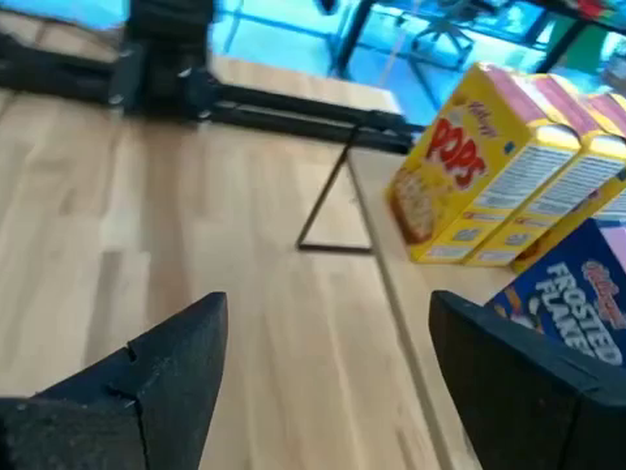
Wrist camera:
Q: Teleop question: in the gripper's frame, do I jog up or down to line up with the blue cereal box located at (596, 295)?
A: Down.
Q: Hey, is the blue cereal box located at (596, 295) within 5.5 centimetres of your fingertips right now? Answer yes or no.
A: No.
